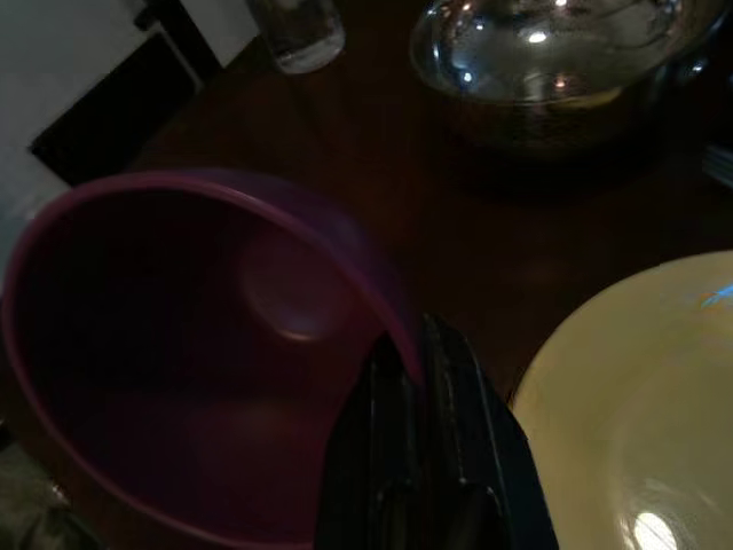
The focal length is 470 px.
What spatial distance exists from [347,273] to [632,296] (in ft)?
0.537

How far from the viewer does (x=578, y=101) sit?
214mm

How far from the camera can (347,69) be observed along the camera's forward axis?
0.424 meters

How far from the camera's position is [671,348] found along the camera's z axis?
7.65 inches

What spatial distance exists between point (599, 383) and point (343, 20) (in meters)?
0.441

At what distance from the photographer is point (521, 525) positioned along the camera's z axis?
0.204 ft

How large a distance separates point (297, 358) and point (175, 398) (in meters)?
0.036

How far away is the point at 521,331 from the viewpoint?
0.223 metres

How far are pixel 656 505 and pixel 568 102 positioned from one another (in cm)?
17.0

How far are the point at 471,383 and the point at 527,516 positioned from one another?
21mm

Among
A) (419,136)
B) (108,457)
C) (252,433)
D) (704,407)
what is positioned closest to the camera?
(108,457)

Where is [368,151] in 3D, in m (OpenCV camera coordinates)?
(-0.003, -0.090, 0.341)

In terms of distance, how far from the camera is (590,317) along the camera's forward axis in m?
0.195

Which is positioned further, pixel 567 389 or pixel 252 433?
pixel 567 389

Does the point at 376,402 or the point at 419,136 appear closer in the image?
the point at 376,402

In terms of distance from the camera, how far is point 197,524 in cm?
10.0

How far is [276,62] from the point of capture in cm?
44.7

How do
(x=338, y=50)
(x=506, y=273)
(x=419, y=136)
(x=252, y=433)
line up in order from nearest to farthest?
(x=252, y=433) < (x=506, y=273) < (x=419, y=136) < (x=338, y=50)

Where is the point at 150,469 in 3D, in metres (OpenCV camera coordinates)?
(-0.050, 0.043, 0.105)

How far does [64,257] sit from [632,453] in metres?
0.201

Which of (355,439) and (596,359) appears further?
(596,359)

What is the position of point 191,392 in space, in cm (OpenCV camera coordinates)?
(-5.0, 3.2, 13.0)

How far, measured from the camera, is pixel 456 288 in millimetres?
247
